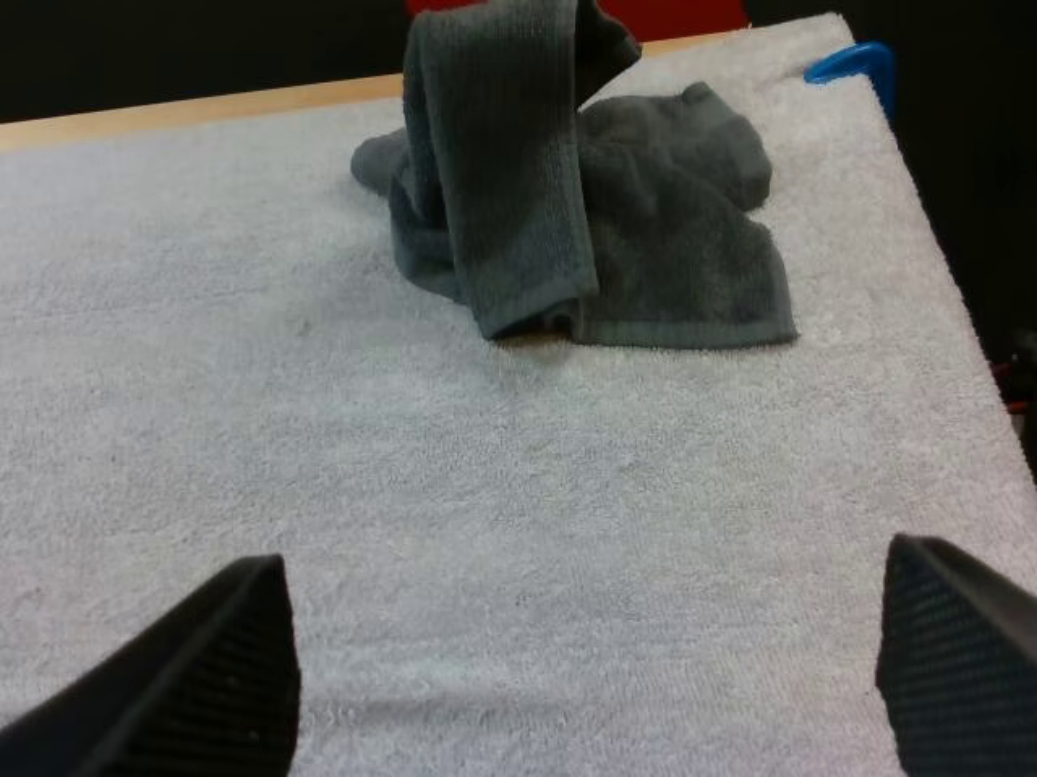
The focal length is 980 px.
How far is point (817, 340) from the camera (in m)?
0.453
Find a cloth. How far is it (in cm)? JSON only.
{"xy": [592, 227], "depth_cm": 48.8}
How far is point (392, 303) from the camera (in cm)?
51.8
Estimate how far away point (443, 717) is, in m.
0.350
